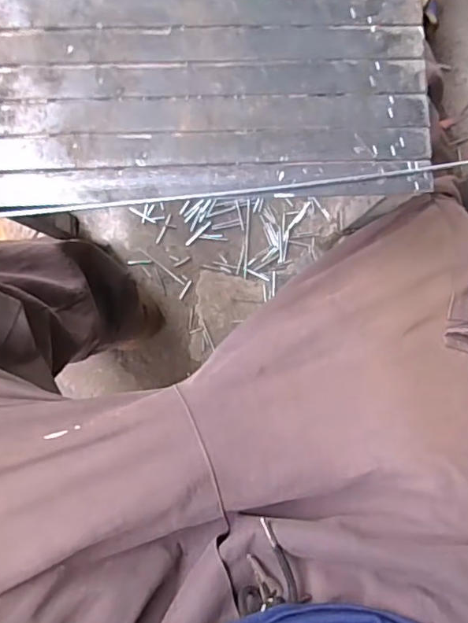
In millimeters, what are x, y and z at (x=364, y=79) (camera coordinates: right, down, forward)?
(98, -173, 404)

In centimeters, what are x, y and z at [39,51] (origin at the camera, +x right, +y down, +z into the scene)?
(-13.9, -18.7, 39.7)

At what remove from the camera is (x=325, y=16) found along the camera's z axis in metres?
0.404

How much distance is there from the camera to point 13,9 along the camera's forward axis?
1.312ft

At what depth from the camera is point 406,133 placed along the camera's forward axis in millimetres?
403

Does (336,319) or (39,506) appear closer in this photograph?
(39,506)

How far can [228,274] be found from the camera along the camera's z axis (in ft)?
2.586

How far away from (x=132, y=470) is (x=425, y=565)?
0.204 m

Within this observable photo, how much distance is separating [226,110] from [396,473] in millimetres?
291

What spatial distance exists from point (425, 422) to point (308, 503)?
0.357ft

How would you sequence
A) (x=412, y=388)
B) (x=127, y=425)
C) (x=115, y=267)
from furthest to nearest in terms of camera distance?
(x=115, y=267)
(x=412, y=388)
(x=127, y=425)

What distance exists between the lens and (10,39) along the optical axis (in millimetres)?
399

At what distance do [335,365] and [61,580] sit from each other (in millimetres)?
237

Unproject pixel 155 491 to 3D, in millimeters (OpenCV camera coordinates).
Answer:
(-50, 116, 352)

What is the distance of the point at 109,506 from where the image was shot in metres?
0.343

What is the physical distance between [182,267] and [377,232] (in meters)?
0.355

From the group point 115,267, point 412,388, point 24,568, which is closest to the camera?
point 24,568

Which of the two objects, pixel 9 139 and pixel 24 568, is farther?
pixel 9 139

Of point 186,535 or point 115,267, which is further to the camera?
point 115,267

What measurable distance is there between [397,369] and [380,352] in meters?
0.018

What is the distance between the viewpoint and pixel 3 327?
425mm

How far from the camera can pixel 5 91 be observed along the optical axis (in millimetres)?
399

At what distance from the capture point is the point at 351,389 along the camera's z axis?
0.410m
